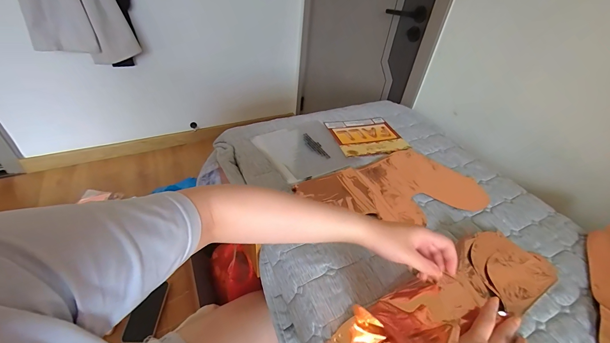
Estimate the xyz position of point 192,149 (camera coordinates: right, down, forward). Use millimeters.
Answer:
(-701, -137, 1735)

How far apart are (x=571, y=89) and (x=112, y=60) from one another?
5.268 feet

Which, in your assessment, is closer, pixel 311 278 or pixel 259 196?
pixel 259 196

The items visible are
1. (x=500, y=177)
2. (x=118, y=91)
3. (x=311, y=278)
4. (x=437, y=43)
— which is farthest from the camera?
(x=118, y=91)

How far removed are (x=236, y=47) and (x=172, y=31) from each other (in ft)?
1.33

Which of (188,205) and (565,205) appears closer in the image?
(188,205)

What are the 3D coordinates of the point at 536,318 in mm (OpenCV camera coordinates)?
(352, 223, 423)

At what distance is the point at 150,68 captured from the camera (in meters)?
1.50

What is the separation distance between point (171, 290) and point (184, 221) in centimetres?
52.6

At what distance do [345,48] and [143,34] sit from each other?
1411 millimetres

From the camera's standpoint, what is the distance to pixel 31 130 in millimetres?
1553

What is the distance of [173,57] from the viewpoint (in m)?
1.48

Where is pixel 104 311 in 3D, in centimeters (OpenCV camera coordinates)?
(-17.6, 12.3, 24.4)

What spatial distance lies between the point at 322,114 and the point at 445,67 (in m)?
0.51

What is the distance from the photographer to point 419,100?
42.55 inches

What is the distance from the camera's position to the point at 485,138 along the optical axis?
906 millimetres

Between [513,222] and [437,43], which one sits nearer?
[513,222]

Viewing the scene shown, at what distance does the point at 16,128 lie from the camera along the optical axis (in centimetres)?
152.7

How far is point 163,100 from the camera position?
1.68 m

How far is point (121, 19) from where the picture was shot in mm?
1106

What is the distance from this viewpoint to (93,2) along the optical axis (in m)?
1.05

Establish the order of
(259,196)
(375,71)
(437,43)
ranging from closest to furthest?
1. (259,196)
2. (437,43)
3. (375,71)

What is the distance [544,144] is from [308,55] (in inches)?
65.34
